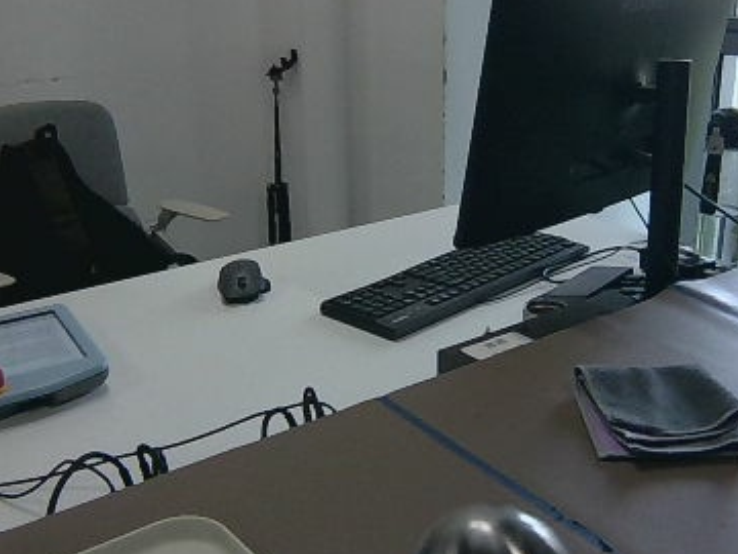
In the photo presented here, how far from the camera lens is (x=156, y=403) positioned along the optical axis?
105.2cm

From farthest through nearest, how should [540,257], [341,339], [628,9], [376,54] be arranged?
[376,54], [540,257], [341,339], [628,9]

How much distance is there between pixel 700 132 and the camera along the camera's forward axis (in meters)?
1.261

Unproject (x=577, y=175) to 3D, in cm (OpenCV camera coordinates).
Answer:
(25.5, -12.4, 115.3)

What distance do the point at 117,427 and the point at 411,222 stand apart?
0.766 meters

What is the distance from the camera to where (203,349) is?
117.7 centimetres

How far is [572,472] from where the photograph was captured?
708mm

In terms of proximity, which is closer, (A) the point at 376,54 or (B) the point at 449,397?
(B) the point at 449,397

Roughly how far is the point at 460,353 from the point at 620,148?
387mm

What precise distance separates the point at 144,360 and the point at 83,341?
0.073 metres

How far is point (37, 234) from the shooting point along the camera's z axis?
201.5 centimetres

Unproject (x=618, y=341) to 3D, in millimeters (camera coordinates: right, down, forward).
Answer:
(245, 64, 927)

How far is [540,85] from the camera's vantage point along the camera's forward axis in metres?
1.037

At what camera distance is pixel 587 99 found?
43.52 inches

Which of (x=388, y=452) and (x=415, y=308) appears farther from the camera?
(x=415, y=308)

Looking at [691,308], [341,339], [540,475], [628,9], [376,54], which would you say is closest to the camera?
[540,475]

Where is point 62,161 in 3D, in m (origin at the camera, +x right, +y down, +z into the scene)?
(-0.642, -0.244, 2.040)

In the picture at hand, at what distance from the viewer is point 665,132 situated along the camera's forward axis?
3.755 feet

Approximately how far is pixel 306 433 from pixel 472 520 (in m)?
0.646

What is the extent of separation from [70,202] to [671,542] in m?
1.668

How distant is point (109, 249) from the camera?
6.809 ft

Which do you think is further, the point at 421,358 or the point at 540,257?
the point at 540,257

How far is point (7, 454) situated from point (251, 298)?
447 millimetres
